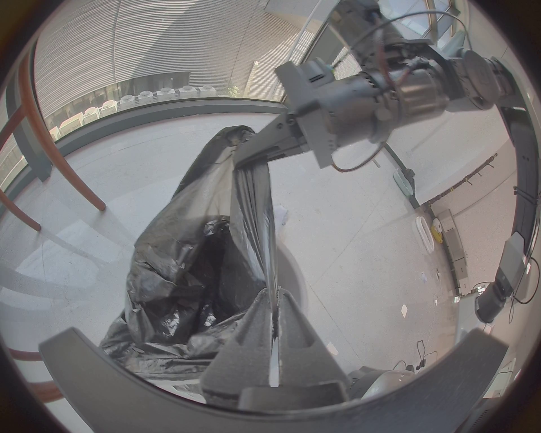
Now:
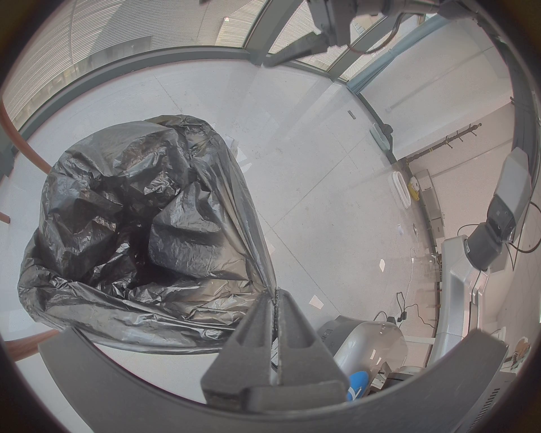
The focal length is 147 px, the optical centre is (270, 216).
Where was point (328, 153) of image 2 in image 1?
[358, 209]
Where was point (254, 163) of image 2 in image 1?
[298, 226]
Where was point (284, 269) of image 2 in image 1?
[319, 324]
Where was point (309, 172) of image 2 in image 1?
[343, 230]
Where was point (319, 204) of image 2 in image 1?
[351, 262]
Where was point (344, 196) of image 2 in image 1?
[373, 252]
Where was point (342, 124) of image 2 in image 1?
[369, 176]
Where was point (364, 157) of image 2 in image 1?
[390, 207]
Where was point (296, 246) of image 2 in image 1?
[330, 303]
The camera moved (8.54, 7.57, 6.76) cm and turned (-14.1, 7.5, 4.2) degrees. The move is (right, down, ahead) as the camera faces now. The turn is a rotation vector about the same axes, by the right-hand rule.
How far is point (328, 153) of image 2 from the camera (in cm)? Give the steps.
Match in image 1: (358, 209)
Lens distortion: too large to triangulate
Depth: about 75.7 cm
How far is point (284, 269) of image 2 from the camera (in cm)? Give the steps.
Match in image 1: (319, 324)
Lens distortion: too large to triangulate
Depth: about 44.8 cm
